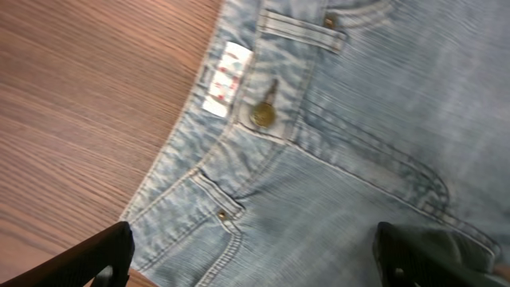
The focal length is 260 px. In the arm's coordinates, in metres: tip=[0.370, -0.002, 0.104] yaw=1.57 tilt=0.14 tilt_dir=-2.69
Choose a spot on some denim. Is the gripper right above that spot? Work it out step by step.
Denim: pixel (381, 148)
Going straight down, the gripper lands at: (263, 139)
Error right in the image ≈ 0.093 m
Error up in the image ≈ -0.005 m
Image right, in the arm's axes = (cos(yaw), sin(yaw)) = (cos(1.57), sin(1.57)) = (0.001, 1.000)
Image up, in the arm's axes = (-sin(yaw), cos(yaw)) = (-1.000, 0.001)
Move = error right · image right + error up · image up = 0.093 · (0.001, 1.000) + (-0.005) · (-1.000, 0.001) = (0.005, 0.093) m
New position = tip + move = (0.370, -0.002) + (0.005, 0.093) = (0.375, 0.091) m
Distance to move = √(0.005² + 0.093²) = 0.093 m
Lined up (within 0.02 m)? 0.093 ≥ 0.02, so no
